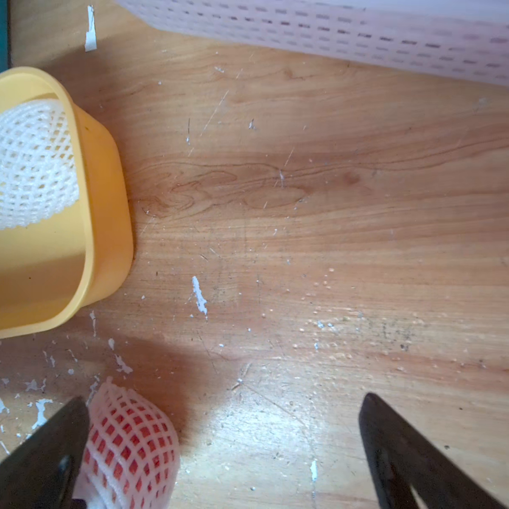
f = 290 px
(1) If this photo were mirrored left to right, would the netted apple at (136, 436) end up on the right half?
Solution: Yes.
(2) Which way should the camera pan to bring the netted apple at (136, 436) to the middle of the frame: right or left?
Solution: Left.
